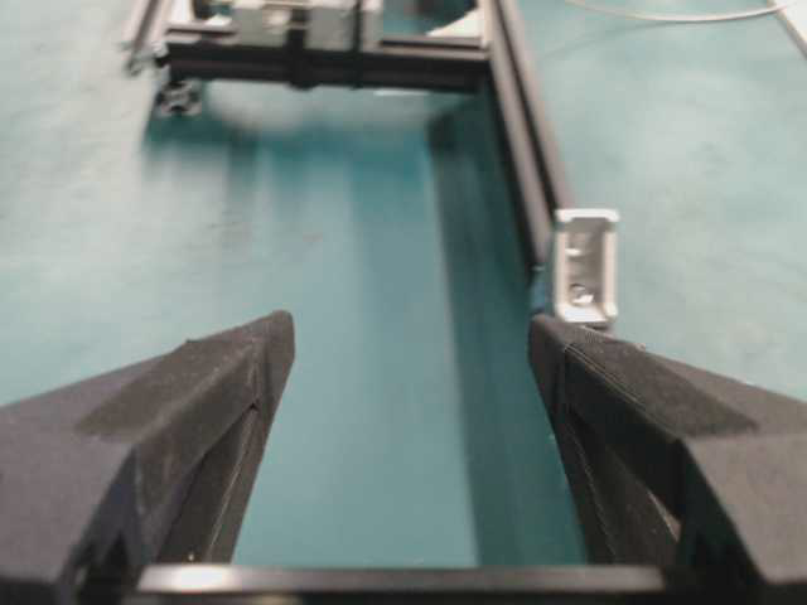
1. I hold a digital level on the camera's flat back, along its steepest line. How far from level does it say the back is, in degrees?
43
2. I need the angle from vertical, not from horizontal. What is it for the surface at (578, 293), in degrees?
79
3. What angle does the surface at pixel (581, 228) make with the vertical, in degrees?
5
